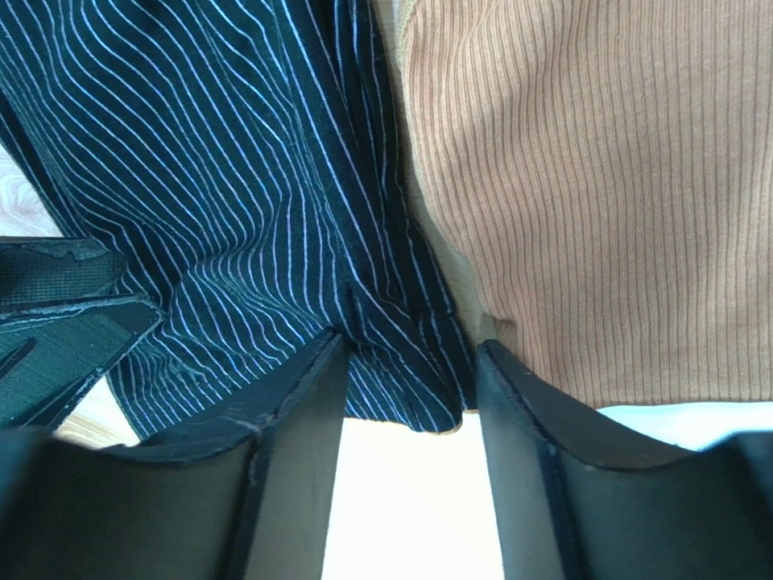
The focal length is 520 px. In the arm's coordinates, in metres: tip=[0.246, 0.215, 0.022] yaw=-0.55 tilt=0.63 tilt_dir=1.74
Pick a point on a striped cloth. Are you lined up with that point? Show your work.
Striped cloth: at (189, 115)
Where the gripper would land if lowered vertically: (415, 348)
Offset right in the image: about -0.069 m
Offset up in the image: about 0.063 m
Image right, in the arm's axes = (cos(yaw), sin(yaw)) = (cos(-0.55), sin(-0.55)) = (0.853, -0.523)
Image up, in the arm's axes = (-sin(yaw), cos(yaw)) = (0.523, 0.853)
Move = offset right * image right + offset up * image up = -0.069 * (0.853, -0.523) + 0.063 * (0.523, 0.853) = (-0.026, 0.090) m
New position = tip + move = (0.246, 0.215) + (-0.026, 0.090) = (0.220, 0.305) m
Distance to move = sqrt((-0.026)^2 + 0.090^2) = 0.094 m
Lined up (within 0.02 m)? 0.094 >= 0.02, so no
